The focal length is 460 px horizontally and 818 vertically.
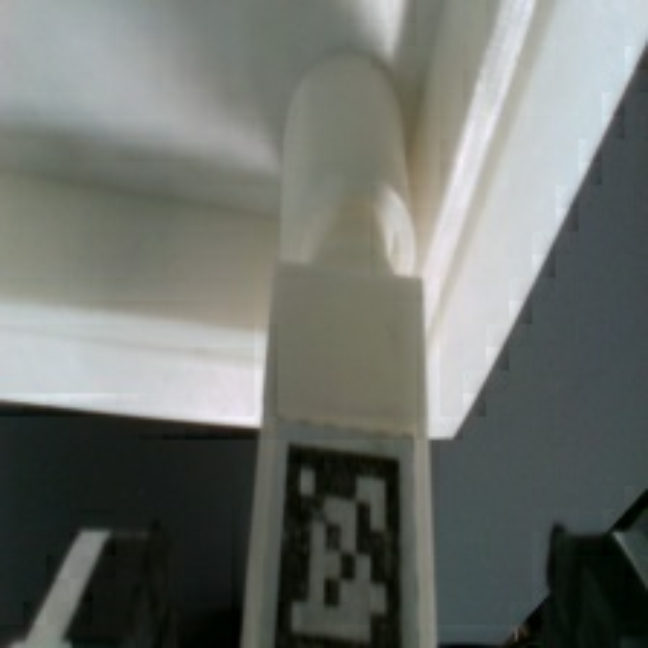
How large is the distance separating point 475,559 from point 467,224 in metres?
0.205

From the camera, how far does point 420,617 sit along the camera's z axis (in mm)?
75

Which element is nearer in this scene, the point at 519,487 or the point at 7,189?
the point at 7,189

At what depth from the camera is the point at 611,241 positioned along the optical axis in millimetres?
157

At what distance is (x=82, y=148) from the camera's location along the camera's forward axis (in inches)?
4.95

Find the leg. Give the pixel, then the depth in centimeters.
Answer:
(348, 319), 9.0 centimeters

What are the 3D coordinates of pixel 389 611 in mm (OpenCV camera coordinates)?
(10, 27, 75)

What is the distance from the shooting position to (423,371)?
0.291ft

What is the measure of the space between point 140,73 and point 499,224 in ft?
0.300

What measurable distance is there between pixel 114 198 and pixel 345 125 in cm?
6.9

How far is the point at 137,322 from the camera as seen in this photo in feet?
0.394

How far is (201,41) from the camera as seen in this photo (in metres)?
0.114

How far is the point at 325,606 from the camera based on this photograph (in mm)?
75

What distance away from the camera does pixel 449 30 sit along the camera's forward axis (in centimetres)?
10.9

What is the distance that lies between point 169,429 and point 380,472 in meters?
0.142

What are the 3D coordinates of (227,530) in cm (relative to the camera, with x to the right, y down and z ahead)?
(-5.5, 6.5, 24.8)

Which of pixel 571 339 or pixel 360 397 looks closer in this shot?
pixel 360 397

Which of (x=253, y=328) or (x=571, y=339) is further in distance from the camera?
(x=571, y=339)
